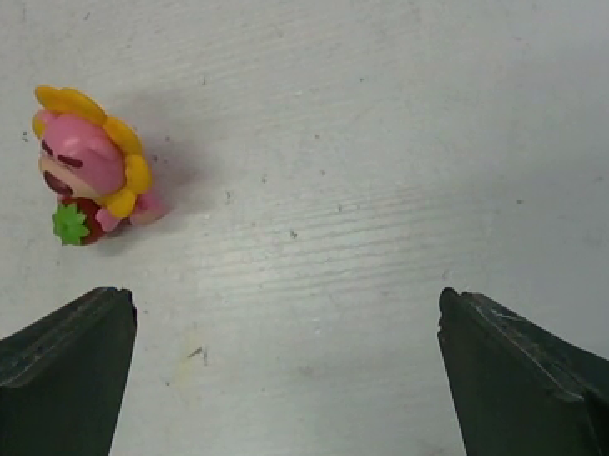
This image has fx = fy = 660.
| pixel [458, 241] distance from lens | 248 millimetres |
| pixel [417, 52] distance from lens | 263 millimetres |
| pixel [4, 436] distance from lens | 86 millimetres |
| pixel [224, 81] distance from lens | 281 millimetres |
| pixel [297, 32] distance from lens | 276 millimetres |
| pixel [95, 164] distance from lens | 234 millimetres |
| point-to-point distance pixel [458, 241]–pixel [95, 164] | 136 millimetres |
